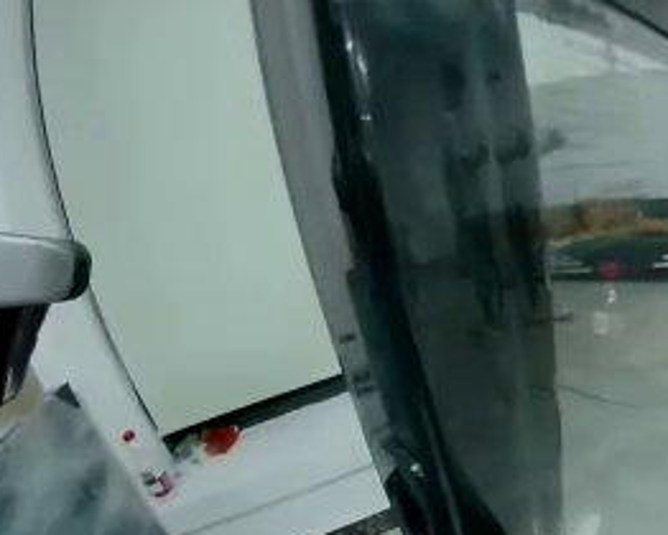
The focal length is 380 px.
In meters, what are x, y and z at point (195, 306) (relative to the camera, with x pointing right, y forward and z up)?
(-0.385, 1.119, -0.097)

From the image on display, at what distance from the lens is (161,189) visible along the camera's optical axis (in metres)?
1.08

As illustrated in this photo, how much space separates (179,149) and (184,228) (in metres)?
0.20

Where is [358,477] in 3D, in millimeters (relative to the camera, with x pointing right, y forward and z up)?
(38, 1004, -586)

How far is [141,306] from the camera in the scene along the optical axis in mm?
1107

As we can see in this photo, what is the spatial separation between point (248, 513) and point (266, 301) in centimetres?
59.1

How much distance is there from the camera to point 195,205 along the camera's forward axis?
3.571 feet

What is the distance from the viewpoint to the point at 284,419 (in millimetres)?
1223

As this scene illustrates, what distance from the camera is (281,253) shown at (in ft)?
3.67

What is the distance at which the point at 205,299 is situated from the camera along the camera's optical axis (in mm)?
1118

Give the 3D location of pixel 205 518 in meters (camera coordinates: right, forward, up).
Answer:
(-0.403, 0.966, -0.653)

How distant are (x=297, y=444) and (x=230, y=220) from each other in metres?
0.64

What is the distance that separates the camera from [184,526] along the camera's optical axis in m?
0.96

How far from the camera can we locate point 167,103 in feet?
3.45

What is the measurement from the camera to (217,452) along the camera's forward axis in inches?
44.76

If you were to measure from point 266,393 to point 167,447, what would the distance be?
0.38m
